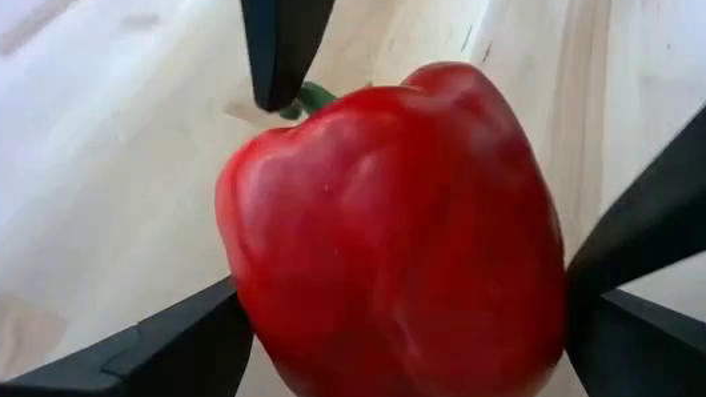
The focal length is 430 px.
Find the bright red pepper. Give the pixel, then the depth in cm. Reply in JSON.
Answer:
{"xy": [400, 241], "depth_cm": 7.1}

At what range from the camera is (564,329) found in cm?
8.6

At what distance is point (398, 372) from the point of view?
8.2 centimetres

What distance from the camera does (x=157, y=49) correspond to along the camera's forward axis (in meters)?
0.195

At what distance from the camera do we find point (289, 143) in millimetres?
75

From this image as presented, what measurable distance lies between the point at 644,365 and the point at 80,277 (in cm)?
15.6

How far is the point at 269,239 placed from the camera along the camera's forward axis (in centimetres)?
7.6

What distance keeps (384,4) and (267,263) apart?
195mm

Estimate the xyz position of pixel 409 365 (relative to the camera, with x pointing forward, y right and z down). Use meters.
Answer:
(0.080, 0.011, 0.032)

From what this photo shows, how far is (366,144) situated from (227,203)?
30 mm

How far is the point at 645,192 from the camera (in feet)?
0.229

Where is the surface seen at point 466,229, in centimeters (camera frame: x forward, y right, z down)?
(7.3, 2.0, 0.5)

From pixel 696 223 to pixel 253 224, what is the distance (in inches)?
2.81

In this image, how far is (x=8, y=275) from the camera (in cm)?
13.9

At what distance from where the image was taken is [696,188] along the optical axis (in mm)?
61

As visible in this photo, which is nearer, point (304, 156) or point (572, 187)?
point (304, 156)

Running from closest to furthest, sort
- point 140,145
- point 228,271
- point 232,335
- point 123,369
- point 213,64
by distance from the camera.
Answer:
point 123,369 → point 232,335 → point 228,271 → point 140,145 → point 213,64

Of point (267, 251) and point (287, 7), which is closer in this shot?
point (267, 251)
